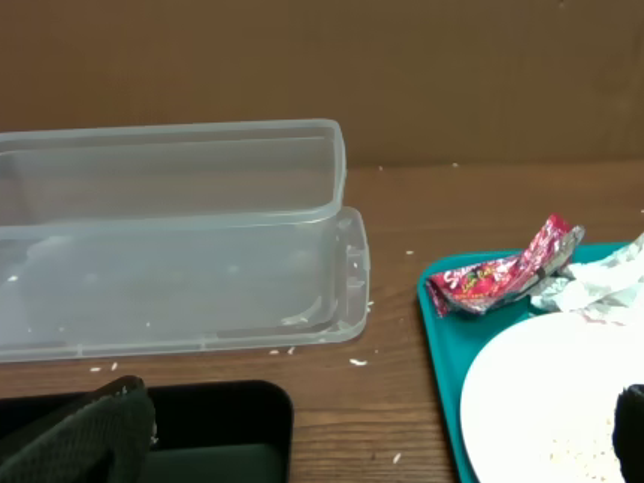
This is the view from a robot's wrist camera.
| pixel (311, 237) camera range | 30.4 cm |
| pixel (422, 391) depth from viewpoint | 30.4 cm |
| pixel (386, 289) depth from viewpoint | 39.7 cm |
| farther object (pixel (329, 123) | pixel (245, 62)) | pixel (245, 62) |
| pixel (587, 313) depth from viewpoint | 31.5 cm |
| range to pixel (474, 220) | 47.8 cm |
